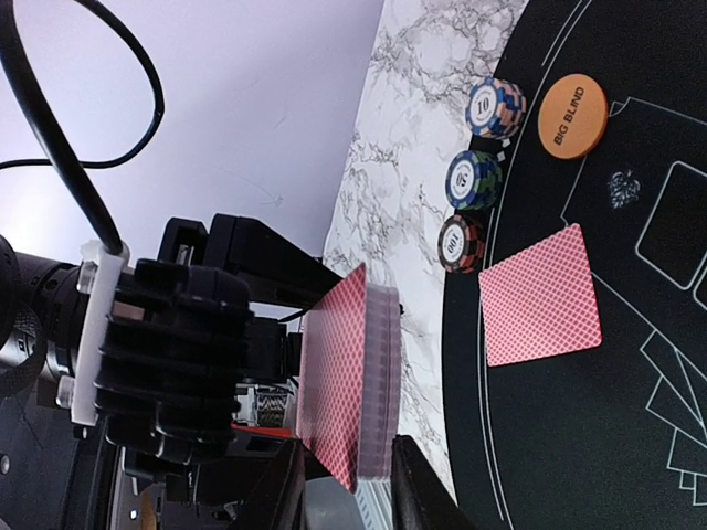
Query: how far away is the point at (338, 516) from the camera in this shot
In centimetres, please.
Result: The distance between the lens and the point at (338, 516) is 44.6 centimetres.
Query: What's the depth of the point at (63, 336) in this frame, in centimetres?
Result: The point at (63, 336) appears at a camera distance of 11.9 centimetres.
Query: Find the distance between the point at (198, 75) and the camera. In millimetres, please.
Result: The depth of the point at (198, 75) is 503 millimetres.
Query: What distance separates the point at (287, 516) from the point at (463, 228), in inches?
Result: Measured point to point, the point at (287, 516) and the point at (463, 228) are 8.6 inches apart.
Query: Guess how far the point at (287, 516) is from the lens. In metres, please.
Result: The depth of the point at (287, 516) is 0.065 metres.
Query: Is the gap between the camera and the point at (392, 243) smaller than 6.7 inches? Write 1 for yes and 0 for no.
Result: 0
